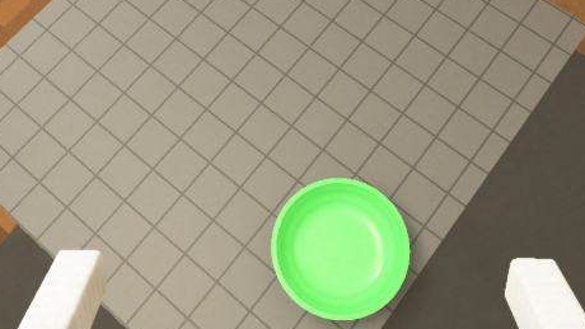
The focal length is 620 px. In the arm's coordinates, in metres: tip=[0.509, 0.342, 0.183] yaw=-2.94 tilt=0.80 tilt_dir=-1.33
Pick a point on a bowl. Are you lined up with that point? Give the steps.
Bowl: at (340, 249)
Spot straight below the gripper: (309, 310)
Offset right in the image ≈ 0.018 m
Offset up in the image ≈ 0.035 m
Image right, in the arm's axes = (cos(yaw), sin(yaw)) = (cos(-2.94), sin(-2.94)) = (-0.980, -0.200)
Image up, in the arm's axes = (-sin(yaw), cos(yaw)) = (0.200, -0.980)
Move = offset right × image right + offset up × image up = 0.018 × (-0.980, -0.200) + 0.035 × (0.200, -0.980) = (-0.011, -0.038) m
New position = tip + move = (0.509, 0.342) + (-0.011, -0.038) = (0.498, 0.304) m
Distance to move = √((-0.011)² + (-0.038)²) = 0.040 m
Lined up (within 0.02 m)? 0.040 ≥ 0.02, so no
